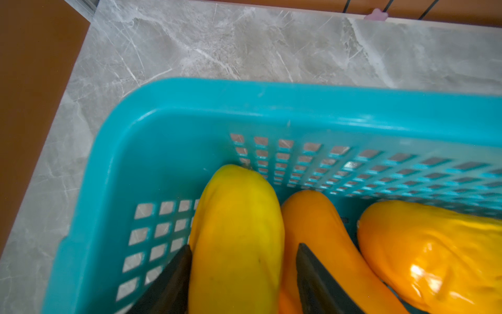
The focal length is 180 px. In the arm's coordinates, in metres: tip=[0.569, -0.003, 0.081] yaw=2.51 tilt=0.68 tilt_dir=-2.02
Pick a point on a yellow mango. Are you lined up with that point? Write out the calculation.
Yellow mango: at (236, 231)
Going straight down, the gripper lands at: (245, 253)
Offset right in the image ≈ 0.000 m
Offset up in the image ≈ 0.016 m
Image right, in the arm's axes = (cos(yaw), sin(yaw)) = (cos(2.51), sin(2.51)) = (-0.807, 0.590)
Image up, in the arm's axes = (-sin(yaw), cos(yaw)) = (-0.590, -0.807)
Move = offset right · image right + offset up · image up = 0.000 · (-0.807, 0.590) + 0.016 · (-0.590, -0.807) = (-0.009, -0.013) m
Target = tip + move = (0.569, -0.003) + (-0.009, -0.013) = (0.560, -0.016) m
Distance to move = √((-0.009)² + (-0.013)²) = 0.016 m
Lined up (within 0.02 m)? 0.016 < 0.02, so yes
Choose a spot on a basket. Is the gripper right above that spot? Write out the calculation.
Basket: at (272, 103)
Going straight down, the gripper lands at: (245, 253)
Offset right in the image ≈ 0.016 m
Offset up in the image ≈ 0.058 m
Image right, in the arm's axes = (cos(yaw), sin(yaw)) = (cos(2.51), sin(2.51)) = (-0.807, 0.590)
Image up, in the arm's axes = (-sin(yaw), cos(yaw)) = (-0.590, -0.807)
Move = offset right · image right + offset up · image up = 0.016 · (-0.807, 0.590) + 0.058 · (-0.590, -0.807) = (-0.047, -0.037) m
Target = tip + move = (0.569, -0.003) + (-0.047, -0.037) = (0.522, -0.040) m
Distance to move = √((-0.047)² + (-0.037)²) = 0.060 m
Lined up (within 0.02 m)? 0.060 ≥ 0.02, so no
